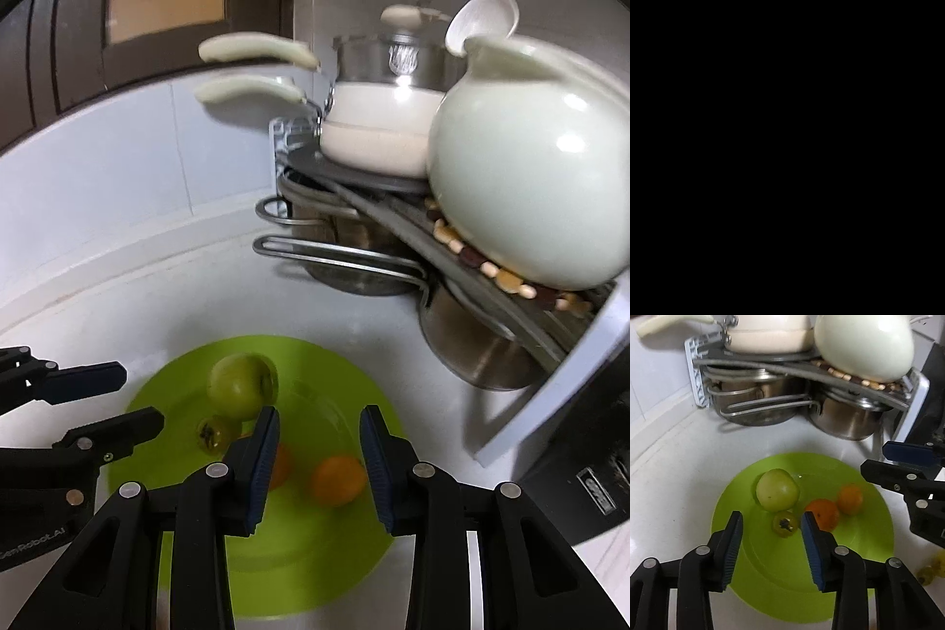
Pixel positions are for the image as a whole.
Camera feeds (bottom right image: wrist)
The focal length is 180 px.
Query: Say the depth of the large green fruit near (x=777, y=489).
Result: Estimated at 19.7 cm.
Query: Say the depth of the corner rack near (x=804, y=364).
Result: Estimated at 24.1 cm.
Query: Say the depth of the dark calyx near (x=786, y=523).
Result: Estimated at 19.1 cm.
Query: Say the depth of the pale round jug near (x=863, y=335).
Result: Estimated at 15.9 cm.
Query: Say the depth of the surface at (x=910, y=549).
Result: Estimated at 20.2 cm.
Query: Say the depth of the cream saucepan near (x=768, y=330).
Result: Estimated at 22.0 cm.
